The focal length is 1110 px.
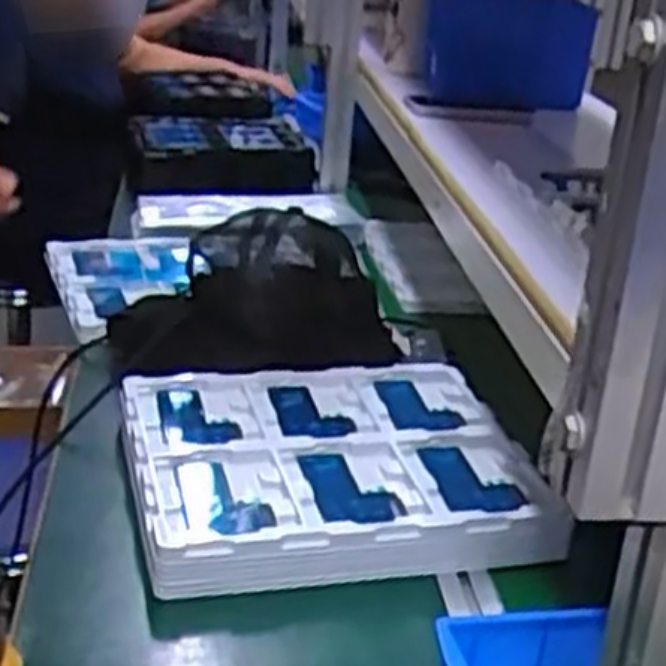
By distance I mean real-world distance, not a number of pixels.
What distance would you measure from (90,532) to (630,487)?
1.770 feet

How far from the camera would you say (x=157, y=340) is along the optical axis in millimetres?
1042

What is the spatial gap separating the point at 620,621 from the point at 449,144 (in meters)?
0.887

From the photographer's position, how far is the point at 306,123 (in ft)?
6.956

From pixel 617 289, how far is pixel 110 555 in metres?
0.537

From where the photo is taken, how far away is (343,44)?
1.735 meters

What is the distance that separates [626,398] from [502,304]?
930 mm

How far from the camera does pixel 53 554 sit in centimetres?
85.5

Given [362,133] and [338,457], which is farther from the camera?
[362,133]

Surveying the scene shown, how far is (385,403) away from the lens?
103.0 centimetres

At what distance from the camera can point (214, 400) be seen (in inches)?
40.37

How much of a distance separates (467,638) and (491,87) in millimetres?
850

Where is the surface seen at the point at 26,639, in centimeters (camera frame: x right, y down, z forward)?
(-19.8, 19.8, 72.1)

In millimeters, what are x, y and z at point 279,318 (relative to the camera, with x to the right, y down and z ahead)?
(-50, -14, 1038)

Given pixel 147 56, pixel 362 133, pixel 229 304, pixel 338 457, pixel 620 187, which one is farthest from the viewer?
pixel 147 56

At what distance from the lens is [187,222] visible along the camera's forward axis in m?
1.499

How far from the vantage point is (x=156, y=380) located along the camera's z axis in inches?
39.98

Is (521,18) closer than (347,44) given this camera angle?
Yes

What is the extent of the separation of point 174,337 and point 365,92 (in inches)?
26.49

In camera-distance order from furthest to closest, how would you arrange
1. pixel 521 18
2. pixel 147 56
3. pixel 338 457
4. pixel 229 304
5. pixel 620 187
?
pixel 147 56
pixel 521 18
pixel 229 304
pixel 338 457
pixel 620 187

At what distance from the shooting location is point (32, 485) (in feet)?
4.421

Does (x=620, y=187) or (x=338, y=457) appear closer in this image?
(x=620, y=187)

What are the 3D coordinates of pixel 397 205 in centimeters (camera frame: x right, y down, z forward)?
(10.6, -21.0, 183.6)
